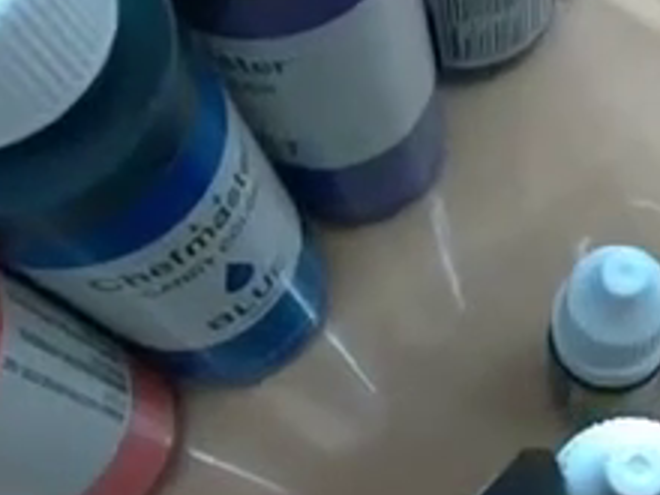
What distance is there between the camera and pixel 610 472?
0.294 feet

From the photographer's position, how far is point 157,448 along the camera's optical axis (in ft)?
0.54

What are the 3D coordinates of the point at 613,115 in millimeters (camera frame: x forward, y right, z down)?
(183, 55, -26)

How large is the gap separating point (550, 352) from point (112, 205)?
0.269 ft

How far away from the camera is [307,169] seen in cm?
16.2

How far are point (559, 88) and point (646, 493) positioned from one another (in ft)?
0.38

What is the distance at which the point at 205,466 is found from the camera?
0.17 metres

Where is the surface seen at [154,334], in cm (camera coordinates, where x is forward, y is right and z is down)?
(14.8, -2.4, 1.3)

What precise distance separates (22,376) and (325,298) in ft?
0.21

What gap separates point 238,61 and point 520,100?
7.3 centimetres

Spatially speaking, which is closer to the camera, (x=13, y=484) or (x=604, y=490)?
(x=604, y=490)

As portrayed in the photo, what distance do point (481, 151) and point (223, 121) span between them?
7.1cm

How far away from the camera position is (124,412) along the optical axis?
152mm

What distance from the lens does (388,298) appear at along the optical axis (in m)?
0.18

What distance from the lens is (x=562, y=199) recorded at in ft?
0.59

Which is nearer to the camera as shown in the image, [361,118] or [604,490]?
[604,490]

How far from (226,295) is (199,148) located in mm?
29

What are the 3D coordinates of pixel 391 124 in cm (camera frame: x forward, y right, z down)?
(15.7, 1.0, -1.9)

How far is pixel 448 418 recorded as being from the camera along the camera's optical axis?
6.64 inches

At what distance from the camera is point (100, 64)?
0.10 m
